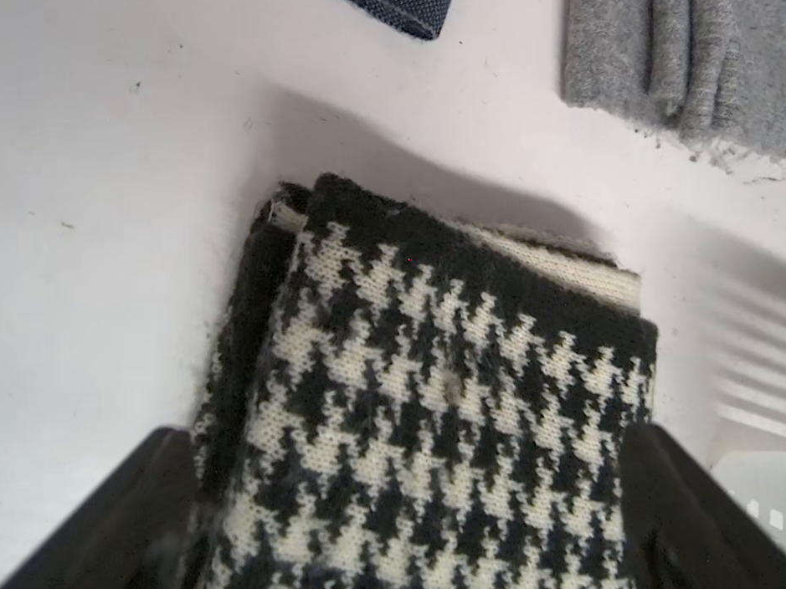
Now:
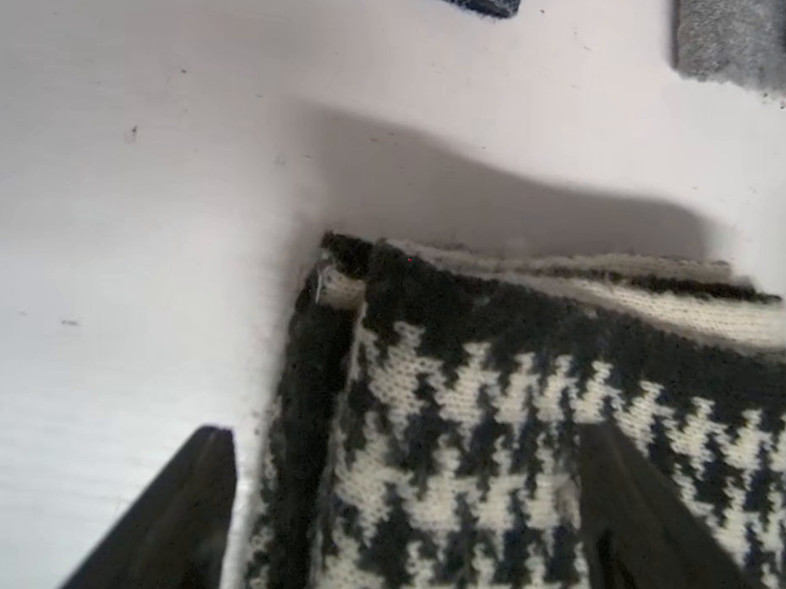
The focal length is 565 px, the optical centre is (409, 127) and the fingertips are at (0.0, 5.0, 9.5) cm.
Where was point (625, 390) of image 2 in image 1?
[506, 320]
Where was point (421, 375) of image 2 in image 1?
[344, 260]
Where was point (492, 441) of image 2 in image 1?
[396, 325]
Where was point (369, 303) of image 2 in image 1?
[309, 216]
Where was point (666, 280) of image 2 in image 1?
[544, 244]
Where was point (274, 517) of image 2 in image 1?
[217, 398]
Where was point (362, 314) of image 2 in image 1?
[303, 226]
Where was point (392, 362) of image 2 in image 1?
[323, 251]
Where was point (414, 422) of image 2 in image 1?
[337, 294]
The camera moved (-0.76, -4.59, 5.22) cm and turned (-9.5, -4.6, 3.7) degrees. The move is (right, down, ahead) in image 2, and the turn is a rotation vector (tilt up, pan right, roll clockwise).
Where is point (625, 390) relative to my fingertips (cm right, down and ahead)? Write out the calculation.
Match in image 1: (506, 320)
Lens distortion: small
Corrected for the turn = (506, 320) rotated by (9.5, 4.6, -3.7) degrees = (558, 215)
Parallax in y = 215 - 390 = -175 px
Pixels from centre = 215 - 127 = 88 px
Depth = (focal length * move down - pixels from centre * move ahead) / parallax = (565 * (-4.59) - 88 * 5.22) / (-175) = (-2593.35 - 459.36) / (-175) = -3052.71 / (-175) = 17.4 cm
Right of the camera ~ 6.7 cm
Down from the camera ~ 7.6 cm
From the fingertips = (right, down, depth) - fingertips = (6.7, 7.6, 17.4) - (0.0, 5.0, 9.5) = (6.7, 2.6, 7.9) cm
Is that point where the fingertips would close? no
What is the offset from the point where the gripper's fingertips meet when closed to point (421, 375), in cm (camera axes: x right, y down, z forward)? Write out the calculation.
Match in image 1: (344, 260)
Lens distortion: small
Corrected for the turn = (344, 260) rotated by (9.5, 4.6, -3.7) degrees = (396, 166)
Parallax in y = 166 - 375 = -209 px
Pixels from centre = 166 - 127 = 39 px
Depth = (focal length * move down - pixels from centre * move ahead) / parallax = (565 * (-4.59) - 39 * 5.22) / (-209) = (-2593.35 - 203.58) / (-209) = -2796.93 / (-209) = 13.4 cm
Right of the camera ~ 0.3 cm
Down from the camera ~ 5.5 cm
From the fingertips = (right, down, depth) - fingertips = (0.3, 5.5, 13.4) - (0.0, 5.0, 9.5) = (0.3, 0.5, 3.9) cm
Is that point where the fingertips would close? no
